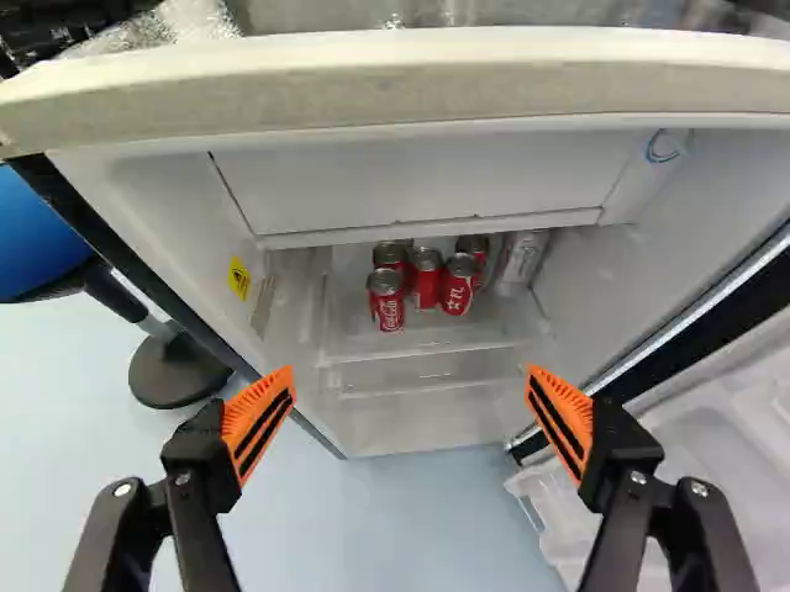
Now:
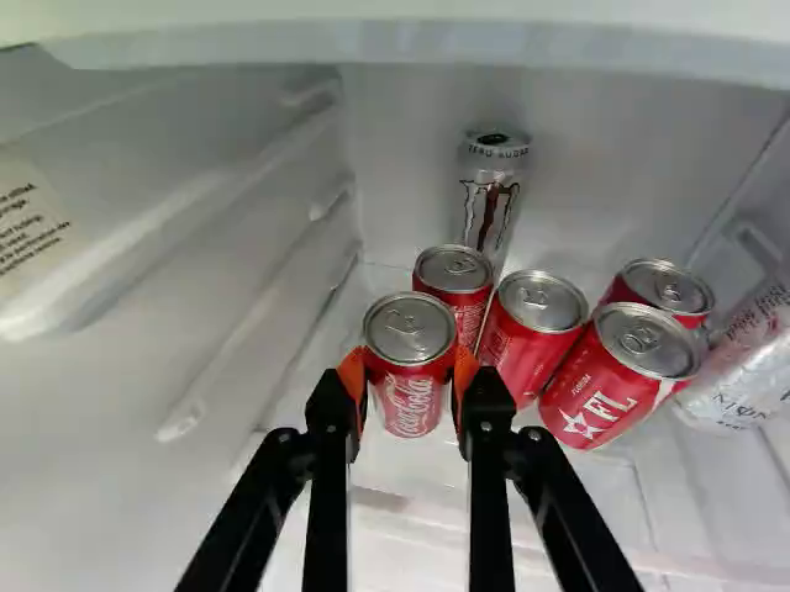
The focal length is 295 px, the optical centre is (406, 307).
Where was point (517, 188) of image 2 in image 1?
hidden
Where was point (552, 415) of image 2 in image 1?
[443, 304]
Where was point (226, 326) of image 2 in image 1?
[303, 298]
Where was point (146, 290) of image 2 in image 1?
[290, 288]
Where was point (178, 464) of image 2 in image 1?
[305, 353]
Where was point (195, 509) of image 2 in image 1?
[311, 374]
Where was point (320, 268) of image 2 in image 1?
[319, 264]
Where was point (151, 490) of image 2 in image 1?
[302, 360]
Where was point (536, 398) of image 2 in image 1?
[437, 302]
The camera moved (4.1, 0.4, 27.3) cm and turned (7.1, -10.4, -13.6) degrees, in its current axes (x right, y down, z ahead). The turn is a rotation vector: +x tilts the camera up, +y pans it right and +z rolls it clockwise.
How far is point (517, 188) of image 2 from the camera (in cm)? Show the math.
Match in image 1: hidden, so can't triangulate
Depth by eye ≈ 24.3 cm
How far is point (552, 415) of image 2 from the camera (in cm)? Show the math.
Match in image 1: (443, 304)
Lens distortion: small
Without the rotation = (443, 304) rotated by (-7.1, 10.4, 13.6) degrees = (495, 357)
Disparity in y = 357 - 415 = -58 px
Pixels from centre = 357 - 307 = 50 px
Depth = (focal length * move down - pixels from centre * move ahead) / disparity = (295 * 0.4 - 50 * 27.3) / (-58) = (118 - 1365) / (-58) = -1247 / (-58) = 21.5 cm
